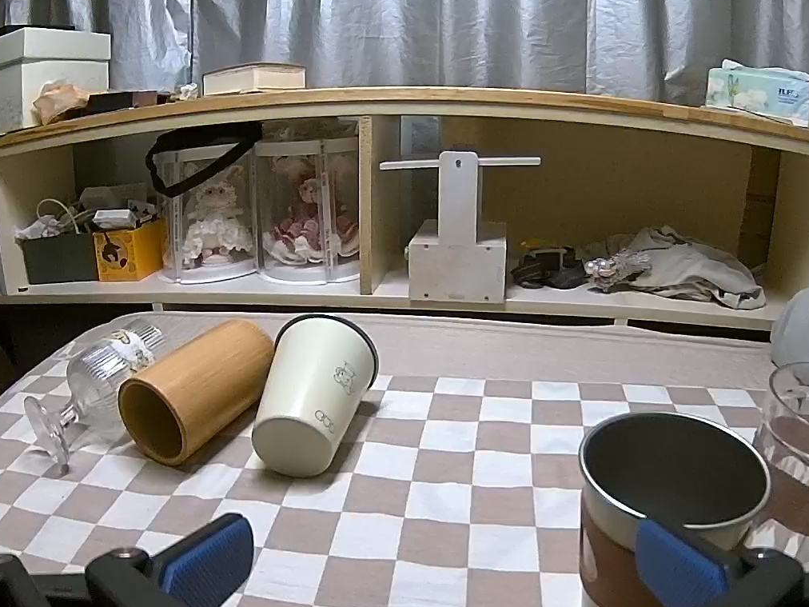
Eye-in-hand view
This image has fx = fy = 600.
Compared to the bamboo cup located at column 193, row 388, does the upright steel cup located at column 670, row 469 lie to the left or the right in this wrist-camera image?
right
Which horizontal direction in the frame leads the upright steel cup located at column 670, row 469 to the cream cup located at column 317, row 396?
left
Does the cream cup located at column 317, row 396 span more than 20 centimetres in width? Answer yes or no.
no
